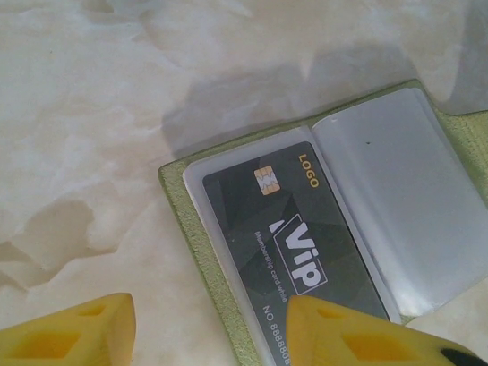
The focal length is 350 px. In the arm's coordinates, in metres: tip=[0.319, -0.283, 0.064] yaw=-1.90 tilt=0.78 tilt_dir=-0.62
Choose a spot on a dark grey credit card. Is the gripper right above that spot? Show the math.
Dark grey credit card: at (290, 242)
Going straight down, the gripper lands at: (176, 303)
Gap right in the image ≈ 0.043 m
Gap up in the image ≈ 0.024 m
Image right, in the arm's axes = (cos(yaw), sin(yaw)) = (cos(-1.90), sin(-1.90)) = (-0.323, -0.946)
Image up, in the arm's axes = (-sin(yaw), cos(yaw)) = (0.946, -0.323)
Move = gap right * image right + gap up * image up = 0.043 * (-0.323, -0.946) + 0.024 * (0.946, -0.323) = (0.009, -0.048) m
Target = tip + move = (0.319, -0.283) + (0.009, -0.048) = (0.328, -0.331) m
Length of the move = sqrt(0.009^2 + (-0.048)^2) = 0.049 m
Lined up (within 0.02 m)? 0.049 >= 0.02, so no
